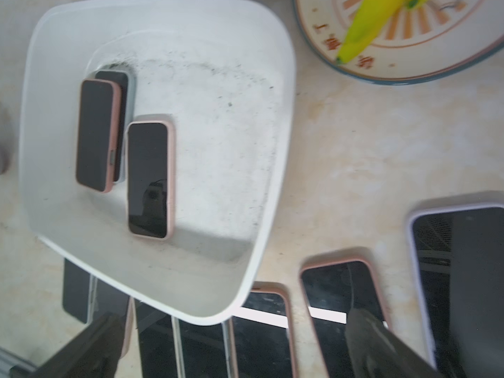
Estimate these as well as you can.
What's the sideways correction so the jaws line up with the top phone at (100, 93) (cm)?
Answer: 19.6 centimeters to the left.
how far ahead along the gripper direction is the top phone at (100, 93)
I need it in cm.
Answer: 28.9 centimeters along the approach axis.
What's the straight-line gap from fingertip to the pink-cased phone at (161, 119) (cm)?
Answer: Looks like 27.9 centimeters.
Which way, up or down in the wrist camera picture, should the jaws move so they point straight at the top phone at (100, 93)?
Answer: Up.
